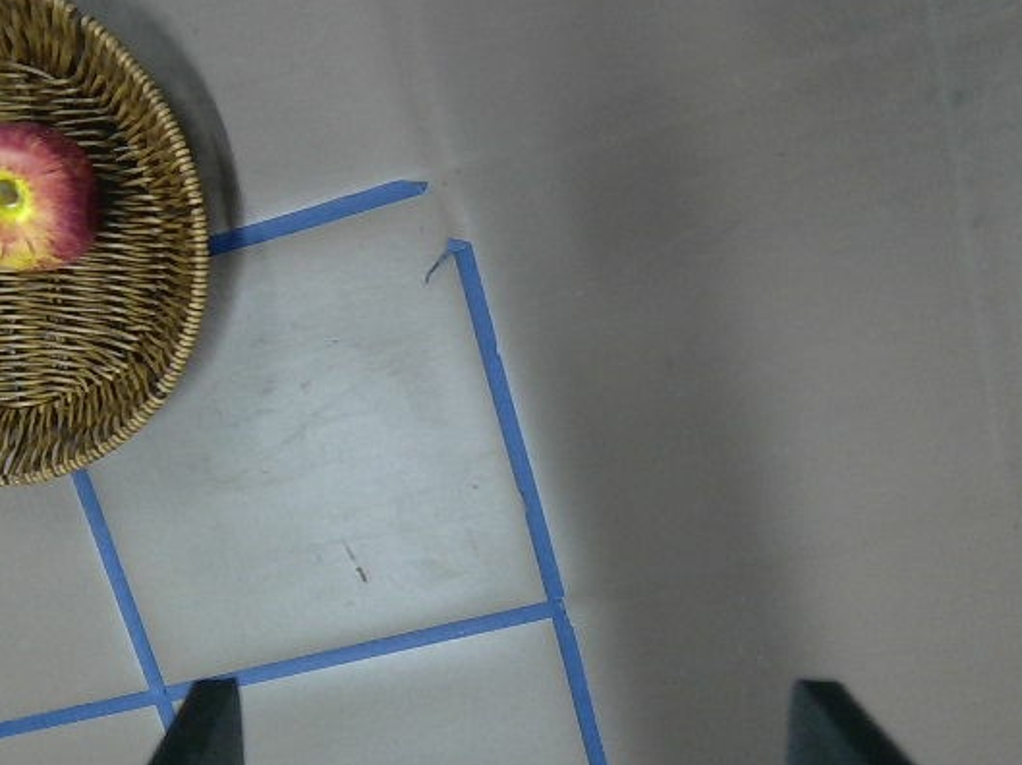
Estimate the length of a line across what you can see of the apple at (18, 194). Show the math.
Real size ≈ 6.5 cm
Opposite edges: (18, 122), (18, 269)
Size in the image = 269 - 122 = 147 px
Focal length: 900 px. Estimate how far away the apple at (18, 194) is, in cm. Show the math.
Depth = focal length × real size / size in the image = 900 × 6.5 / 147 = 39.8 cm
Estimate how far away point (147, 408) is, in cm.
44.6
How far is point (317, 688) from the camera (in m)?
0.52
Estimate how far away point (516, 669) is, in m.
0.51
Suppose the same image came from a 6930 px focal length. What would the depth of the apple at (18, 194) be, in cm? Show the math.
Depth = focal length × real size / size in the image = 6930 × 6.5 / 147 = 306.4 cm
